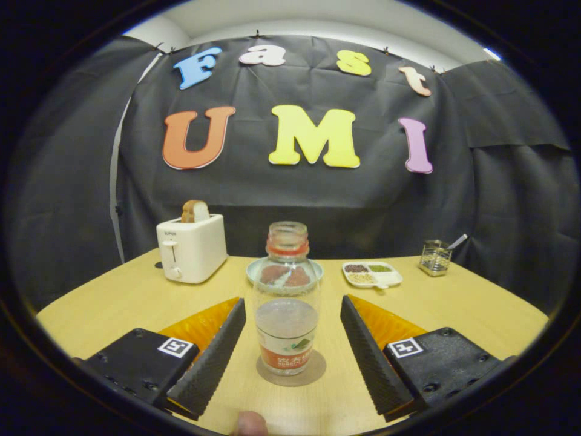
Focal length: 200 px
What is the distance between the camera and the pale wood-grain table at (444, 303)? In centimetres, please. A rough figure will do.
30 centimetres from the camera.
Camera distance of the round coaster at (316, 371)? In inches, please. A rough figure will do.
About 7 inches.
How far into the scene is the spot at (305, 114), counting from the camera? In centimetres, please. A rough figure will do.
About 68 centimetres.
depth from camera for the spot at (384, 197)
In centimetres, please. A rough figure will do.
Maybe 70 centimetres.
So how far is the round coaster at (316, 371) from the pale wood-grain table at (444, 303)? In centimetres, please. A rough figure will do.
Roughly 33 centimetres.
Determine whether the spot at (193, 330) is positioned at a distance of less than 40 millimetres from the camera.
no
